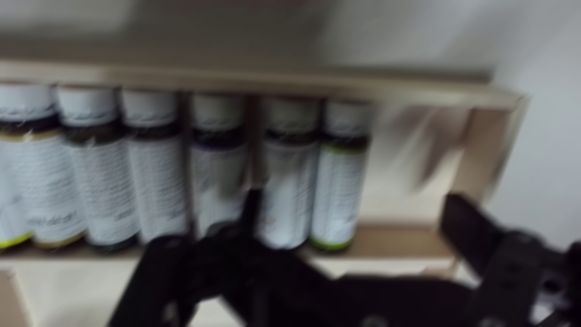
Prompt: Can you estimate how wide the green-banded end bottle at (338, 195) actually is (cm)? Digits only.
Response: 2.3

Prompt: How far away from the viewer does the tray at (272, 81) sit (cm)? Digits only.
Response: 13.0

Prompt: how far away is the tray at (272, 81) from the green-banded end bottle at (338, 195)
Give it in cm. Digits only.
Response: 6.2

